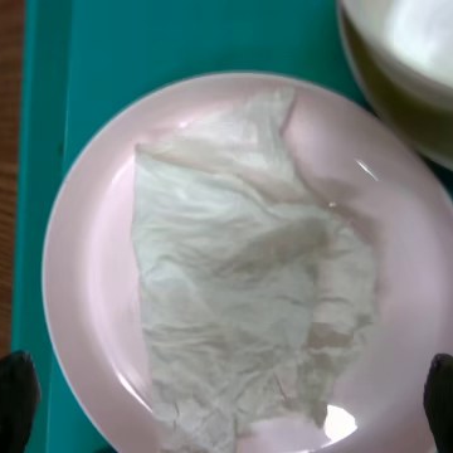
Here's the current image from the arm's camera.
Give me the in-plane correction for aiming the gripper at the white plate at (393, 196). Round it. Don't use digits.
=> right: six centimetres; up: two centimetres
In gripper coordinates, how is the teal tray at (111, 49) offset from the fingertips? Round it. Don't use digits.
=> left: six centimetres; up: seven centimetres; forward: fifteen centimetres
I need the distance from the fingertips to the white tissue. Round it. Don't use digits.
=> eight centimetres
